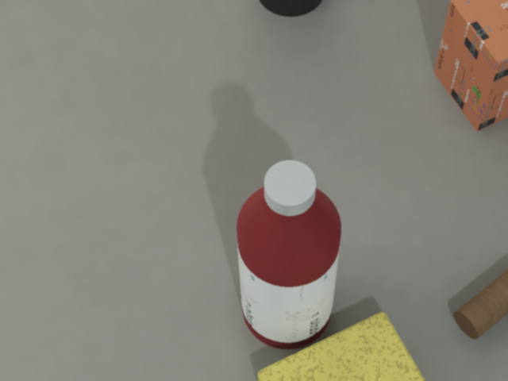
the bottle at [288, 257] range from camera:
65.5 cm.
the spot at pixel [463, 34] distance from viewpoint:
81.1 cm.
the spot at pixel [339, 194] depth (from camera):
83.9 cm.
